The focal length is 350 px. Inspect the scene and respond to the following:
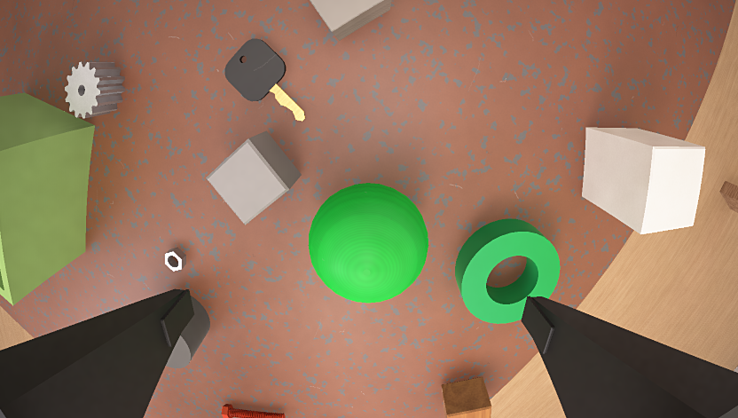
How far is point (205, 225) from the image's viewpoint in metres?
0.197

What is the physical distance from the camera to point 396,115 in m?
0.174

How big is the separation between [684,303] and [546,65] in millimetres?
1475

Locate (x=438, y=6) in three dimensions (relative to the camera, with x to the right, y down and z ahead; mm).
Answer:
(35, -101, 154)

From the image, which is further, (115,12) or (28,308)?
(28,308)

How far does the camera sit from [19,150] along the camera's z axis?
0.381 feet

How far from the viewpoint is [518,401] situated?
109.8 centimetres

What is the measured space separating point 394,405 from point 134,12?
32.5cm

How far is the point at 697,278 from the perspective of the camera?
0.923m

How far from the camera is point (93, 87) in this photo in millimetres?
145

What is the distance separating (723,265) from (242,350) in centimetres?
169.4

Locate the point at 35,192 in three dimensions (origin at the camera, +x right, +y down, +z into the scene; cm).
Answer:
(-19.2, -0.9, 13.7)

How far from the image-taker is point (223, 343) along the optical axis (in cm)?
22.8

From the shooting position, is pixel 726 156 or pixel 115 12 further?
pixel 726 156

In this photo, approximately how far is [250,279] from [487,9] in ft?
0.678

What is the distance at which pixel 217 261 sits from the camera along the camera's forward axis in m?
0.205
